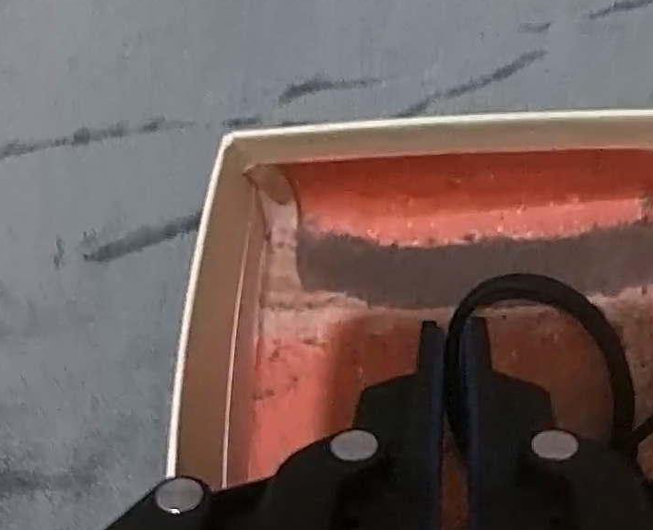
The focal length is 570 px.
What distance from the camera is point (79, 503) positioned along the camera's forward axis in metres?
0.137

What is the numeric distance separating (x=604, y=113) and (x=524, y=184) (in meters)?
0.028

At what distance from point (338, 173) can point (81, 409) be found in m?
0.098

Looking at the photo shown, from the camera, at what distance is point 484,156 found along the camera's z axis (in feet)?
0.414

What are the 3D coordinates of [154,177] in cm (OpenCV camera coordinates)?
(-5.5, -2.6, 17.2)

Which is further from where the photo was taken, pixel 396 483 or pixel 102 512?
pixel 102 512

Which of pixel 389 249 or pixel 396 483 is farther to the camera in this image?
pixel 389 249

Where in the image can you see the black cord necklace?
(568, 311)

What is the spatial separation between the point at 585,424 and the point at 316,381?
63mm

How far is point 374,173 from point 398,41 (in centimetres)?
6.7

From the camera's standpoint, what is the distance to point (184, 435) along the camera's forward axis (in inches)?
4.18

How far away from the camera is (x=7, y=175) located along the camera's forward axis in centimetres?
19.0

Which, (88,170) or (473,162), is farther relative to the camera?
(88,170)

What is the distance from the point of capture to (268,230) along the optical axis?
149mm

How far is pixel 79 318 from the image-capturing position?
0.521ft

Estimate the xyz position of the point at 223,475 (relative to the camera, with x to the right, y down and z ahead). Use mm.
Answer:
(-24, 46, 118)

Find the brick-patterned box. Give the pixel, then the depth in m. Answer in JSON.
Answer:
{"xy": [213, 283], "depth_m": 0.122}

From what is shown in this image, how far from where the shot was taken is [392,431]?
0.082m

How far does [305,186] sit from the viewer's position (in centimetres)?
14.2
